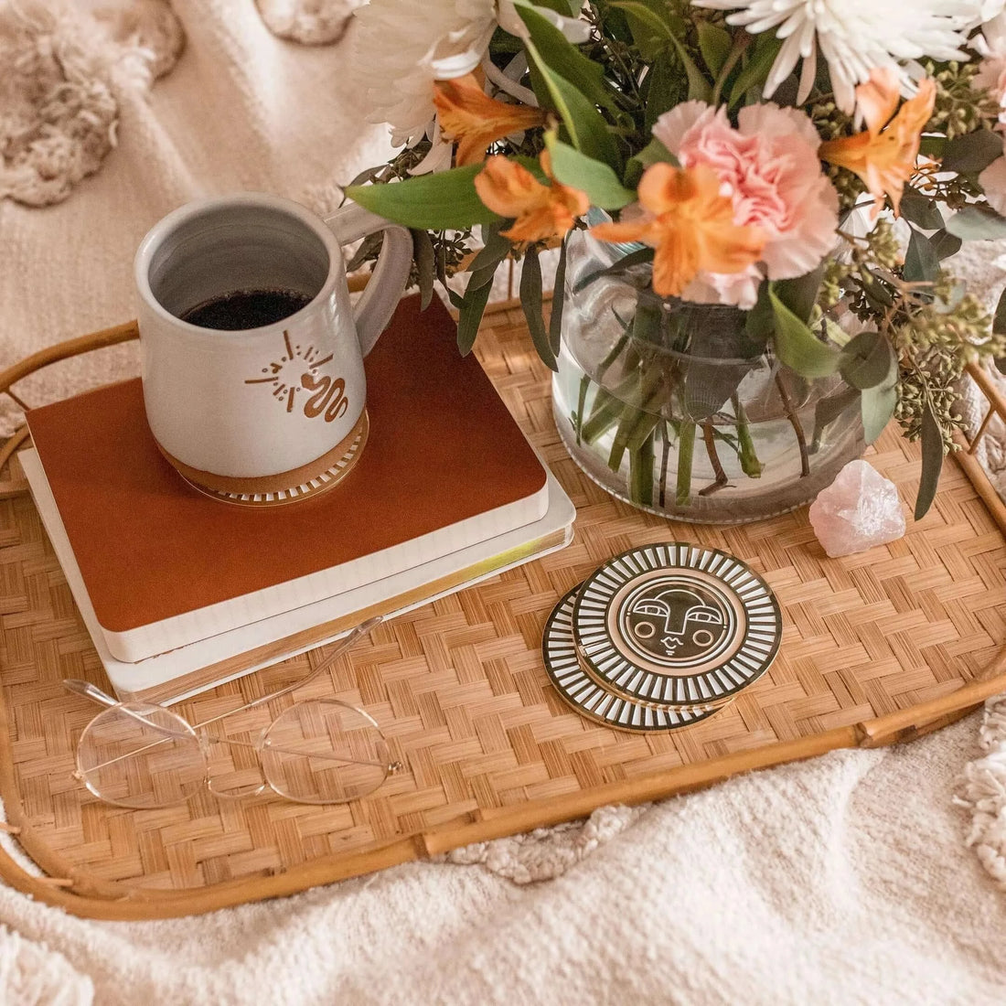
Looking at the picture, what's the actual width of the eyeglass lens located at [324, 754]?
Approx. 0.051 m
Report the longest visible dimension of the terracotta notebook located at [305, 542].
Approx. 0.188 m
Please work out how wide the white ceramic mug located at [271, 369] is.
Approx. 0.088 m
